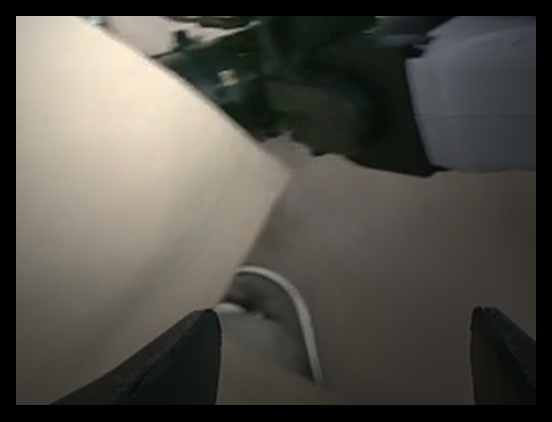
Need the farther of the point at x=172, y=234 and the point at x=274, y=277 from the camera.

point at x=274, y=277

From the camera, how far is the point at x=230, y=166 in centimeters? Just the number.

34.1

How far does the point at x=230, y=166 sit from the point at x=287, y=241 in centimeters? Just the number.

9.3

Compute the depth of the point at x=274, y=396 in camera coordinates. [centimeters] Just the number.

33.7

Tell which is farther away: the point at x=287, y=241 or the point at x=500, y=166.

point at x=287, y=241

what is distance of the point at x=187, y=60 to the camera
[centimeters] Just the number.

35.5

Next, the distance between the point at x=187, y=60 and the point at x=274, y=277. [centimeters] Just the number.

11.5

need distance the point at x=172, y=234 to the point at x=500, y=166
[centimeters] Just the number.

14.1

